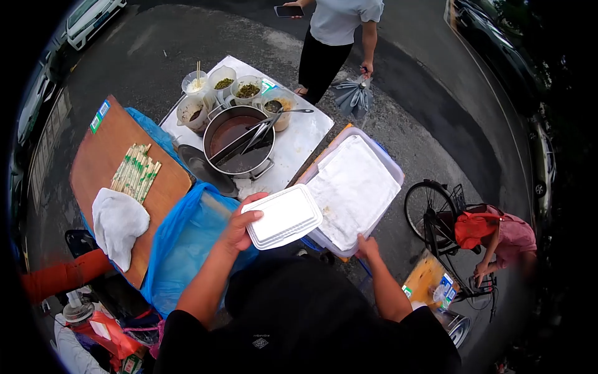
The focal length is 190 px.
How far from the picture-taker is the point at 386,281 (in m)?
0.516

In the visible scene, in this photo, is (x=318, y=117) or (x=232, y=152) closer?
(x=232, y=152)

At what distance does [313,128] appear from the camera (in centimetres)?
94.3

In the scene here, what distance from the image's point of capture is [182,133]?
84.3 centimetres

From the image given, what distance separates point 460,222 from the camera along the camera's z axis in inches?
40.20

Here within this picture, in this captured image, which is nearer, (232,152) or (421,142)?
(232,152)

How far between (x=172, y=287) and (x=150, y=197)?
1.066 ft

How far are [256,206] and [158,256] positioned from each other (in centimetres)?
42.1

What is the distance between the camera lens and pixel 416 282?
866 millimetres

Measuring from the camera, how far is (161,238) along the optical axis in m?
0.483

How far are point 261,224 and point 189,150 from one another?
20.52 inches

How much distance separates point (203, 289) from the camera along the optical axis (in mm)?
338

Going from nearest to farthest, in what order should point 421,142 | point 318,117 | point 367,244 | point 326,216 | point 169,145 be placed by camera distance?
point 169,145 < point 367,244 < point 326,216 < point 318,117 < point 421,142

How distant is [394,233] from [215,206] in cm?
168.4

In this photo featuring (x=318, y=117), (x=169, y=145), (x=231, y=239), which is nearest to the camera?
(x=231, y=239)

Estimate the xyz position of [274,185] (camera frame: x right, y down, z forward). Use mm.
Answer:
(-126, -29, 874)

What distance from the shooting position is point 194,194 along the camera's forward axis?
0.515m

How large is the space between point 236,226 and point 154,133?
1.734ft

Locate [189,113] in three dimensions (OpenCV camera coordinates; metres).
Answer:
(-0.539, -0.375, 0.748)

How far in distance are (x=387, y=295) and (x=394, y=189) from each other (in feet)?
1.560

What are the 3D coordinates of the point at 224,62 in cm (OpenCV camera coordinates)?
(-46.9, -77.6, 88.6)

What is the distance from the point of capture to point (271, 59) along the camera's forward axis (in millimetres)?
1617
